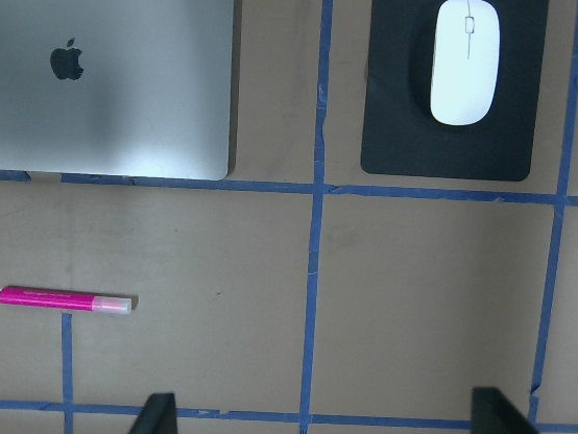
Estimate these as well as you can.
distance from camera to the notebook seen at 106,113: 458 millimetres
the pen seen at 65,300 depth from viewpoint: 478 millimetres
measured depth of the mouse seen at 465,61: 441 millimetres
